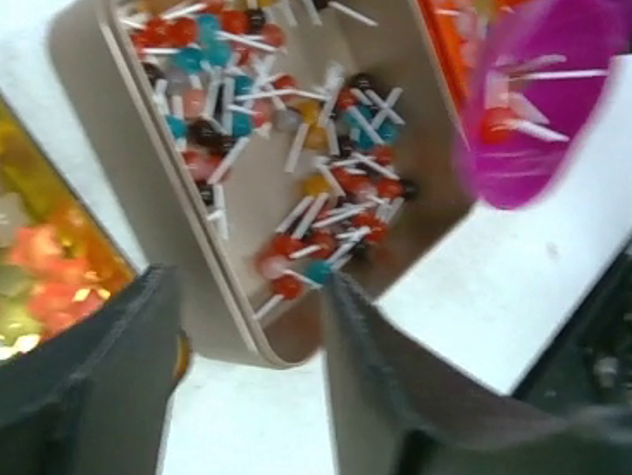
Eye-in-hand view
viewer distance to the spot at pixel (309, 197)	15 in
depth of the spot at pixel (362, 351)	4 in
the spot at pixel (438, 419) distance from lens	3 in
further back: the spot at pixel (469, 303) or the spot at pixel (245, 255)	the spot at pixel (469, 303)
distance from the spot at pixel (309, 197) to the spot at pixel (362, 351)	11 in
